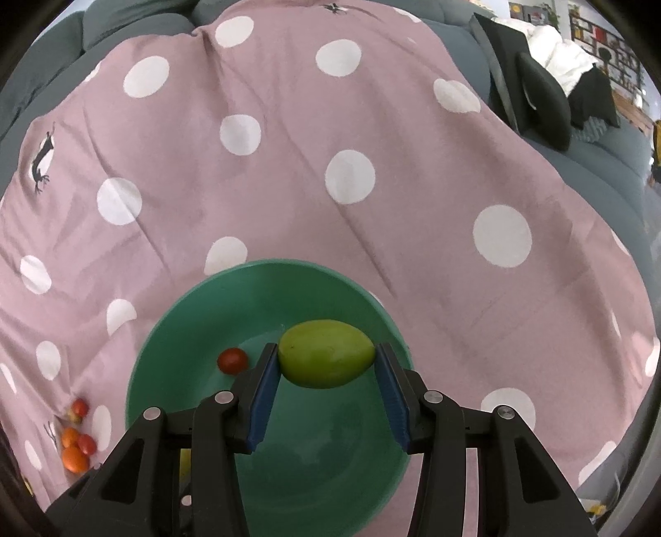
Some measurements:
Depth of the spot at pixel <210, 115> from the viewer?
Close to 257mm.
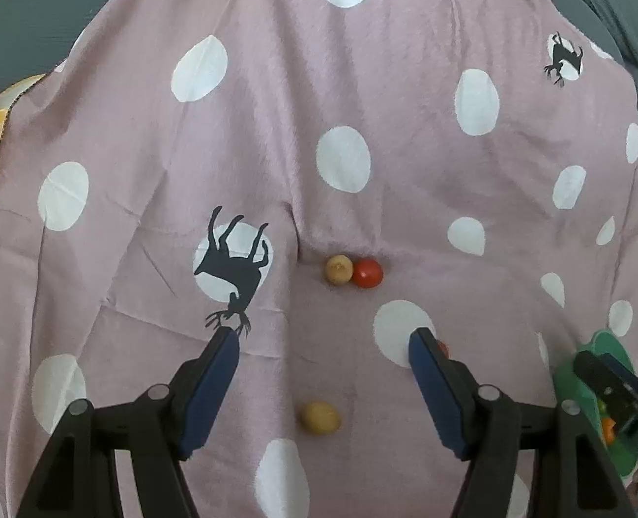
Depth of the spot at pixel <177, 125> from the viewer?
Close to 233mm.
